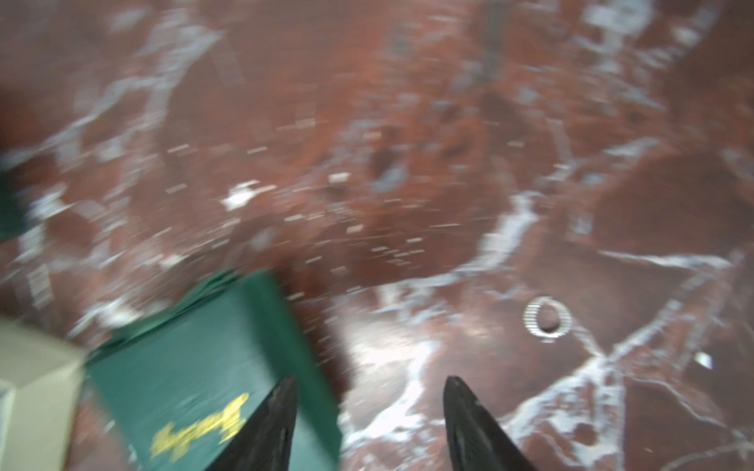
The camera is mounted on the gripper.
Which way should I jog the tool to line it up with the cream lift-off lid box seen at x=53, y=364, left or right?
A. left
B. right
A
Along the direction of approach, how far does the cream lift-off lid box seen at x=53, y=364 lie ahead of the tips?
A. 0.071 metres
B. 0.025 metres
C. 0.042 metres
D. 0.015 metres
C
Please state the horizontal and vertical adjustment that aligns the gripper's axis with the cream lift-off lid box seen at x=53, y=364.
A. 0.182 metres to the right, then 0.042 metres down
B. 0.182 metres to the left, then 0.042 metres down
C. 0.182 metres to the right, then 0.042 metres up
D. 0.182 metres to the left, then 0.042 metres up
B
